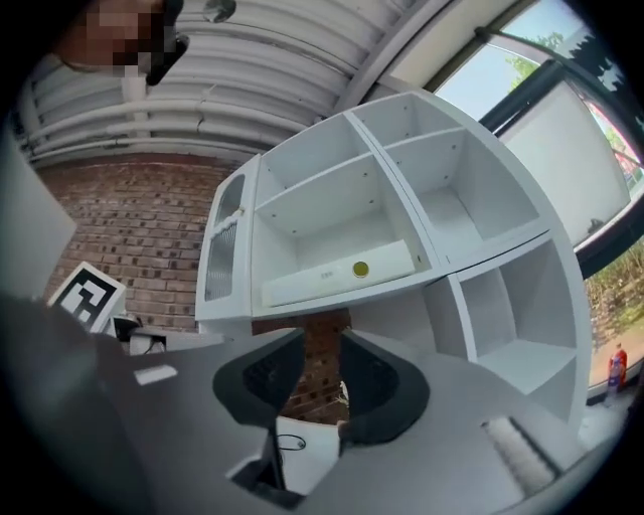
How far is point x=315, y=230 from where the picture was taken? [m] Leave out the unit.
0.598

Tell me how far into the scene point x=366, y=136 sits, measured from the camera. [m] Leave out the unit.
0.349

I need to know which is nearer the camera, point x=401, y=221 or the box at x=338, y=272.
box at x=338, y=272

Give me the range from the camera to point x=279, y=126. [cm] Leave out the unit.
85.7

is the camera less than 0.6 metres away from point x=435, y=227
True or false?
true

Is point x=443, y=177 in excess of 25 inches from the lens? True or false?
false

